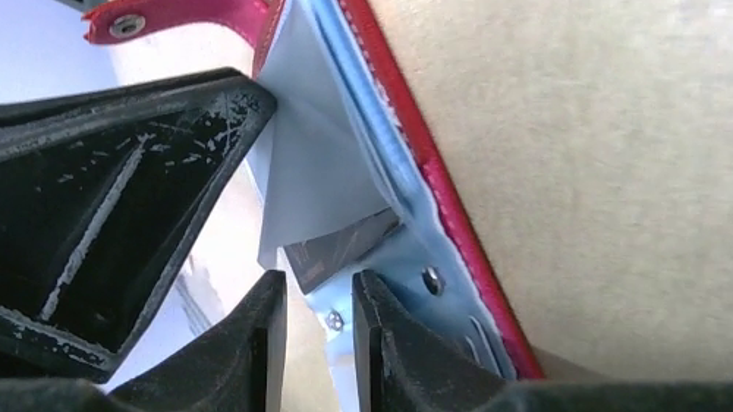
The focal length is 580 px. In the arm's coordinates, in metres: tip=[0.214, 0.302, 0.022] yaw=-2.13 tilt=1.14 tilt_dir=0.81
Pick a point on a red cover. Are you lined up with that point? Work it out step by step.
Red cover: pixel (216, 0)
Where the gripper would land, going straight down: (349, 272)
Gap right in the picture ≈ -0.062 m
Gap up in the picture ≈ 0.053 m
Picture right, in the arm's axes = (cos(yaw), sin(yaw)) = (cos(-2.13), sin(-2.13)) = (-0.531, -0.848)
Picture up, in the arm's axes = (-sin(yaw), cos(yaw)) = (0.848, -0.531)
Move = gap right * picture right + gap up * picture up = -0.062 * (-0.531, -0.848) + 0.053 * (0.848, -0.531) = (0.078, 0.024) m
Goal = tip + move = (0.214, 0.302) + (0.078, 0.024) = (0.292, 0.326) m
Distance to move = sqrt(0.078^2 + 0.024^2) = 0.082 m
Lined up (within 0.02 m)? 0.082 >= 0.02, so no
